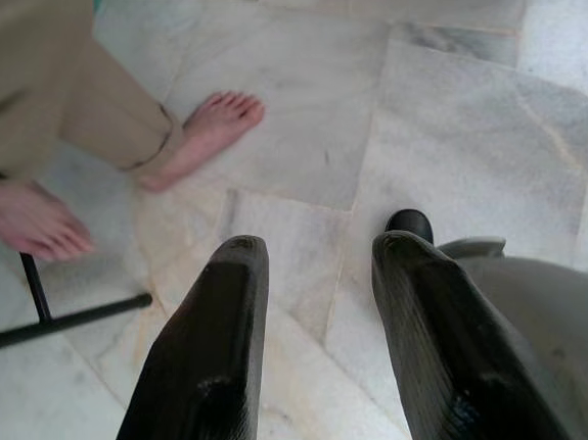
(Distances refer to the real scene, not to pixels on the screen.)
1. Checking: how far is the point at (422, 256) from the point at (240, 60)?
70.8 centimetres
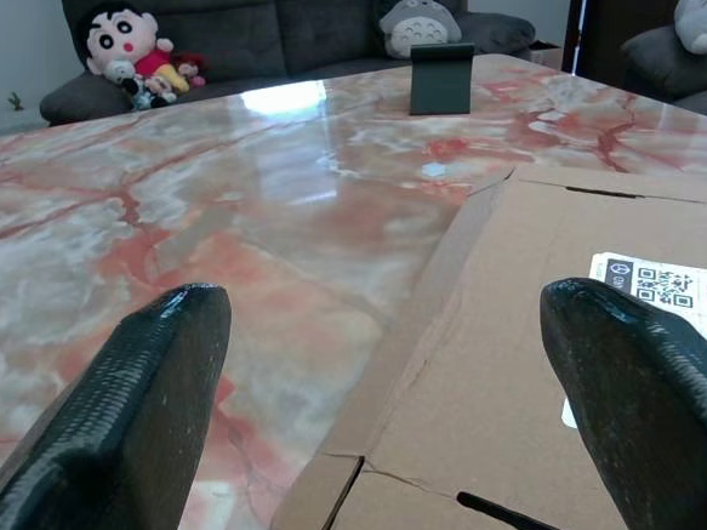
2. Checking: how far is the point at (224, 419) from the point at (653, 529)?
17.7 centimetres
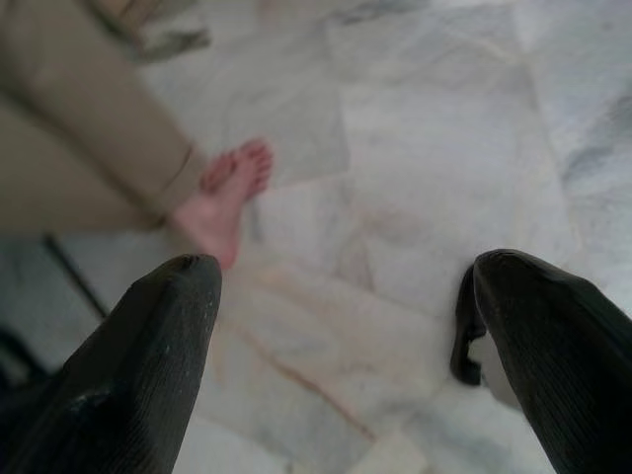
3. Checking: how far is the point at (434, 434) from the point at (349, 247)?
32.4 centimetres
